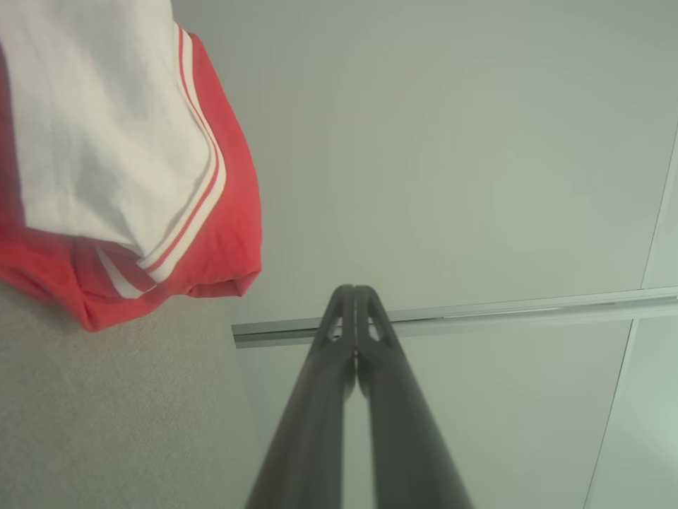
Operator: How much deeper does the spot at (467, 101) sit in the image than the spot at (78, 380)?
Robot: 46.0 centimeters
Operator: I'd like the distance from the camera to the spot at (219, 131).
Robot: 22.0 centimeters
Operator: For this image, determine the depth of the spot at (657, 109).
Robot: 65.4 centimeters
